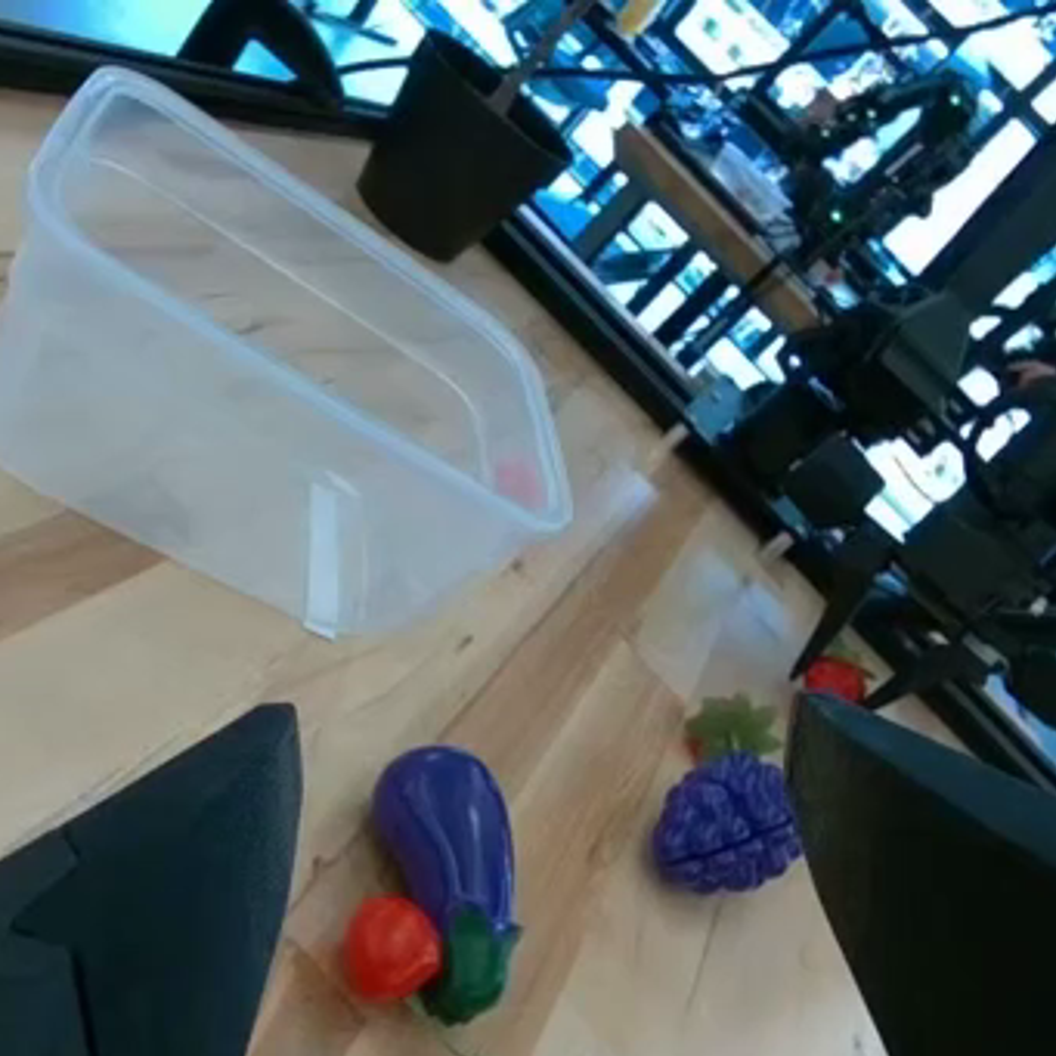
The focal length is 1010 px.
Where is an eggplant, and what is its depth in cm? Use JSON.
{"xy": [441, 803], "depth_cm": 27.9}
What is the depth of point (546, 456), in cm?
32.5
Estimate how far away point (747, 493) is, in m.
0.74
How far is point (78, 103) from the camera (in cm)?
26.6
